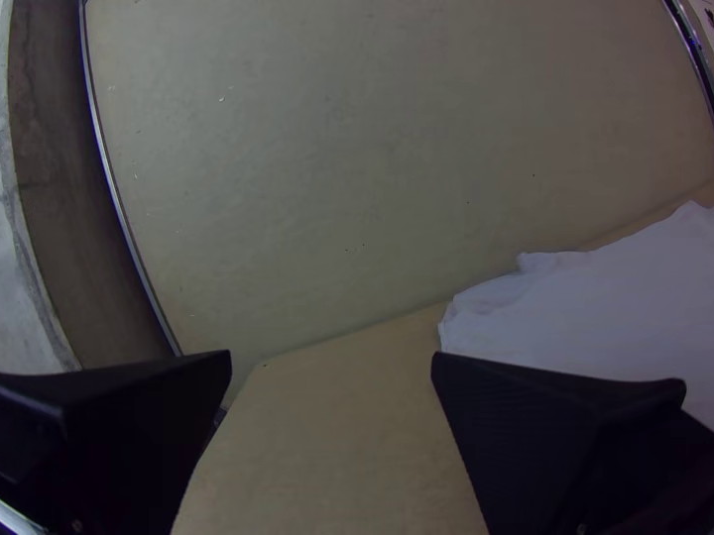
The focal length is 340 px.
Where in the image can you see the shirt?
(661,296)

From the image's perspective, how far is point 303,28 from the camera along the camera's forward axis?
49.2 centimetres

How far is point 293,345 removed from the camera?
605mm

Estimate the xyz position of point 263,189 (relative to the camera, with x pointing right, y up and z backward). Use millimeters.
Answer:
(-156, 131, -551)

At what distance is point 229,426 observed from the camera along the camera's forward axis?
35.9 centimetres

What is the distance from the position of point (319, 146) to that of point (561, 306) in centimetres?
42.7

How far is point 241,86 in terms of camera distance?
20.22 inches

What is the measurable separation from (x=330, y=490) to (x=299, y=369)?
0.25m

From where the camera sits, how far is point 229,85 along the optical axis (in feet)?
1.68

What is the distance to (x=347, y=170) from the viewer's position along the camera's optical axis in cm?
54.3

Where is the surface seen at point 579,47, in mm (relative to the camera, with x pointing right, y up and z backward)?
(464, 446, -475)

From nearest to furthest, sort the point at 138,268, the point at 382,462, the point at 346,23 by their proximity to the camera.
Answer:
the point at 382,462
the point at 346,23
the point at 138,268

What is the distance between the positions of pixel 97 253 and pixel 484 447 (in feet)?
2.21

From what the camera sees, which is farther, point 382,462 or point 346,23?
point 346,23

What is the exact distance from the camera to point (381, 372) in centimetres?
38.4

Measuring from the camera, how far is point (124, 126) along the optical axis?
52.3 cm

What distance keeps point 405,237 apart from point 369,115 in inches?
8.32

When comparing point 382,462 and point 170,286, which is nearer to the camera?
point 382,462
